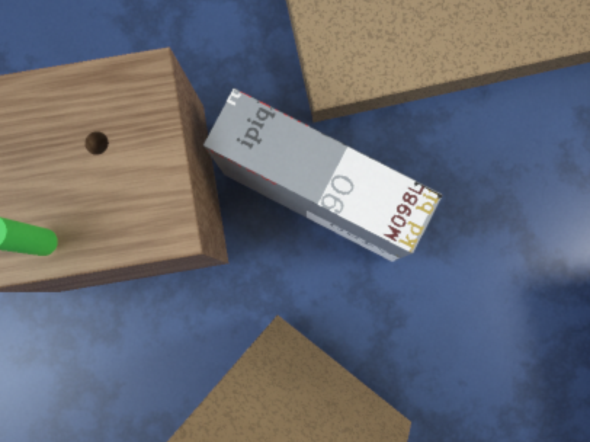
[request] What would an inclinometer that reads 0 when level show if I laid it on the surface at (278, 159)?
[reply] 0 degrees.
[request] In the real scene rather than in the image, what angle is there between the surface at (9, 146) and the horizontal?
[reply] 0 degrees.
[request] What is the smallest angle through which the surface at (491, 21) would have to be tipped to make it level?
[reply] 0 degrees.
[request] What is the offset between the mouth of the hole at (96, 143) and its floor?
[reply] 14 mm.
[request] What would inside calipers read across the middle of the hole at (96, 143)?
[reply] 9 mm.
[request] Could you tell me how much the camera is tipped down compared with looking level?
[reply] 83 degrees.
